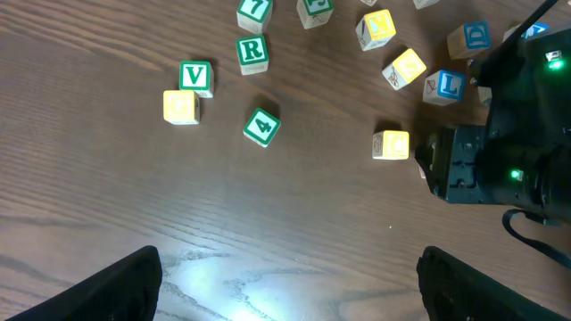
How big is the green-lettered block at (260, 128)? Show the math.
True span ≈ 3.1 cm
Endpoints: (253, 140), (270, 114)
Apparent span = √((270 − 253)² + (140 − 114)²) = 31 px
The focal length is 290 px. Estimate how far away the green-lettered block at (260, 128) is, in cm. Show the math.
Distance from the camera = focal length × true span / apparent span = 290 × 3.1 / 31 = 29.0 cm
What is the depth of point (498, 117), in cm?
22.3
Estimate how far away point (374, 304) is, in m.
0.337
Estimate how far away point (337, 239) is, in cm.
33.5
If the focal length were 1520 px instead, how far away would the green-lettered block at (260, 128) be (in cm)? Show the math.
Distance from the camera = focal length × true span / apparent span = 1520 × 3.1 / 31 = 152.0 cm
